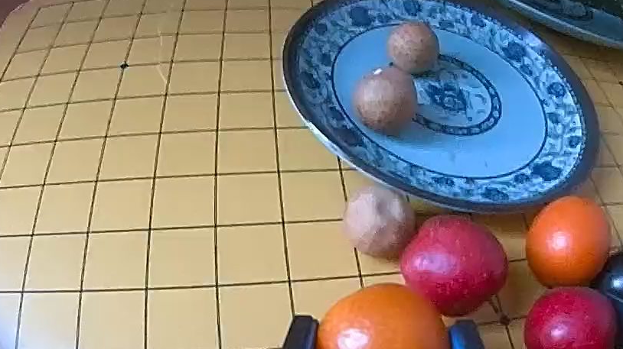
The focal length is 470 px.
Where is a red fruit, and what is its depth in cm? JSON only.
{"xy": [456, 263], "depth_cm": 13.4}
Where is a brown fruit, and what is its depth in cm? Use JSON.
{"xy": [383, 97], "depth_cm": 17.1}
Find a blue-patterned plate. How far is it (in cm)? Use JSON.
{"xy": [503, 132], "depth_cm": 20.5}
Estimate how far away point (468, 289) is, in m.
0.13
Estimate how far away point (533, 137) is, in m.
0.21
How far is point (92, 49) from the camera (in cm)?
19.3
